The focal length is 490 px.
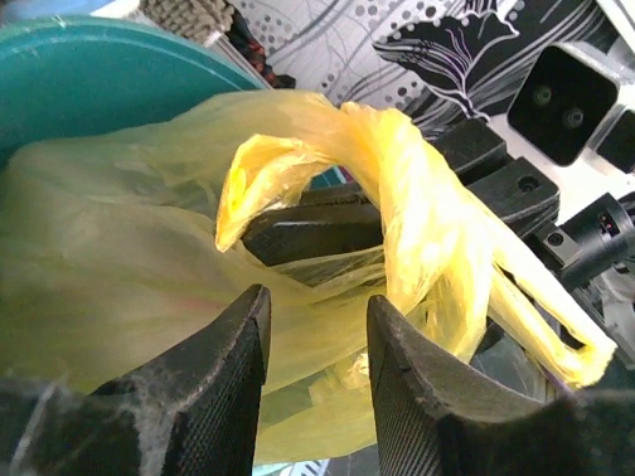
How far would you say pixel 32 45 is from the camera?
22.9 cm

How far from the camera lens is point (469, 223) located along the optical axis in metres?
0.15

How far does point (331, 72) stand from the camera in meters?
0.83

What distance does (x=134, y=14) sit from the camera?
68.5 cm

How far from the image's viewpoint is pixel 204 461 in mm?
70

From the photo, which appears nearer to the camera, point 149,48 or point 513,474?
point 513,474

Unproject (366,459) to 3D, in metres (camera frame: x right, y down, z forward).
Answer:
(0.060, 0.272, 0.594)

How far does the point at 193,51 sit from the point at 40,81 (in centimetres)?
8.8

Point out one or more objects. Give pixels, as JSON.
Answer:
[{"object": "bag", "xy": [405, 189]}]

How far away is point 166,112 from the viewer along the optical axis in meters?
0.33

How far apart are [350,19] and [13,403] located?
2.706 ft

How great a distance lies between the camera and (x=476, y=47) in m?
0.72

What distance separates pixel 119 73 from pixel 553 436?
0.999ft

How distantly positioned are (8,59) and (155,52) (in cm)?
8.5

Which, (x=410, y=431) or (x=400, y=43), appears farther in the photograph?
(x=400, y=43)

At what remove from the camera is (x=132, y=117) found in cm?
31.8

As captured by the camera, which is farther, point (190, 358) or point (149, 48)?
point (149, 48)

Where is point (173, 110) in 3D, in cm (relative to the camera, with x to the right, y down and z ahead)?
(-9.6, -8.5, 32.7)
